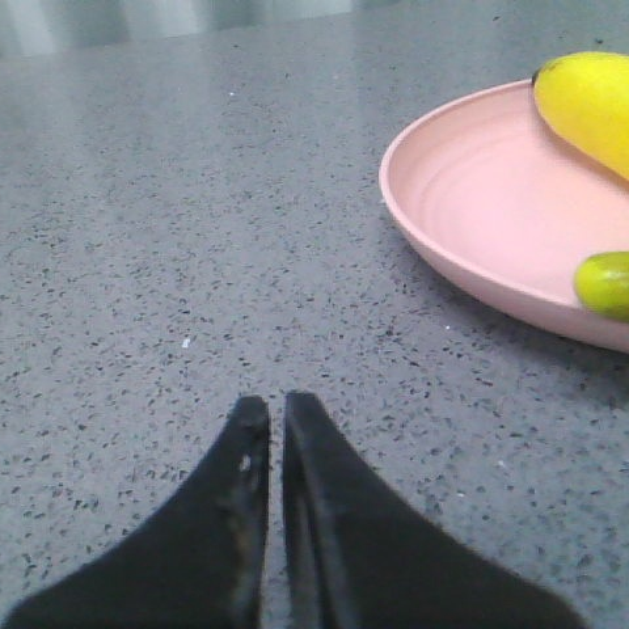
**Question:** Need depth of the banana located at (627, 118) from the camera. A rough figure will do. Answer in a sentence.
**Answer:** The distance between the camera and the banana located at (627, 118) comes out to 0.24 meters.

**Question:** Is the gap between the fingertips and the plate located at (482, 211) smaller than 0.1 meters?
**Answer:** nope

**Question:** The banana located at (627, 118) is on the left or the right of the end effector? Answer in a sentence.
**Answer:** With the gripper as reference, the banana located at (627, 118) sits to the right.

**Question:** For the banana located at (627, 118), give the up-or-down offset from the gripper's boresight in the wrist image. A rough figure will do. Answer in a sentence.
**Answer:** Relative to where the jaws point in the wrist view, the banana located at (627, 118) is 0.05 meters up.

